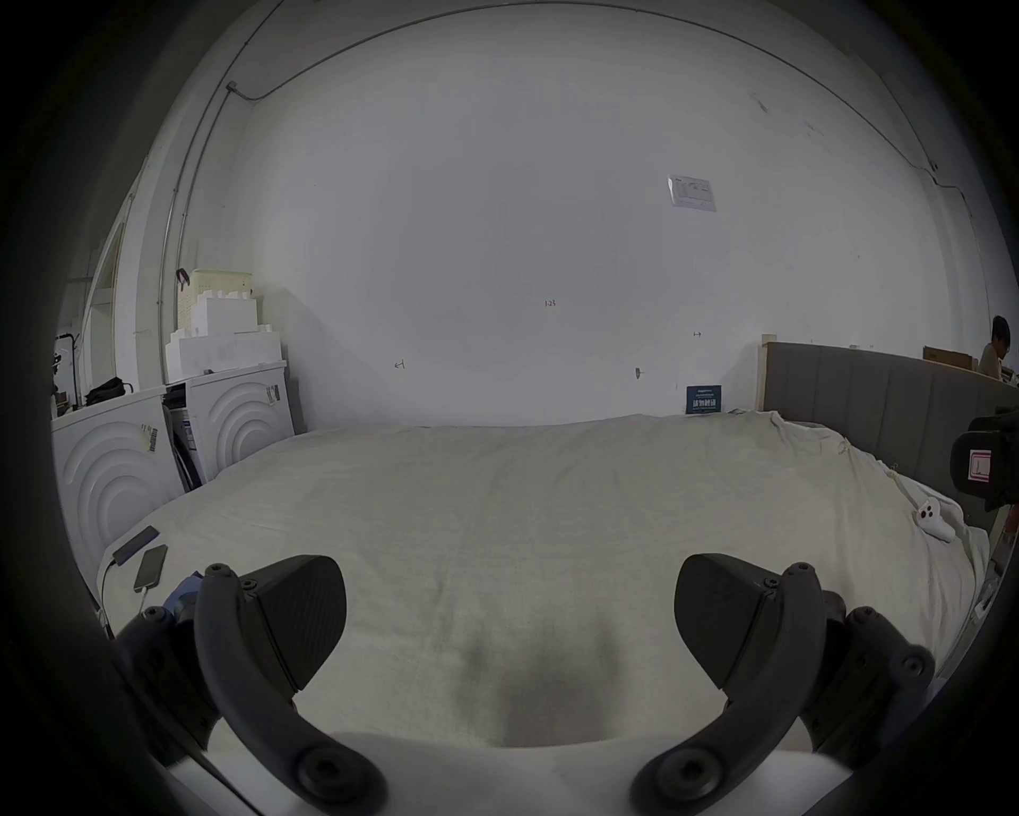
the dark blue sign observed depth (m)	1.104
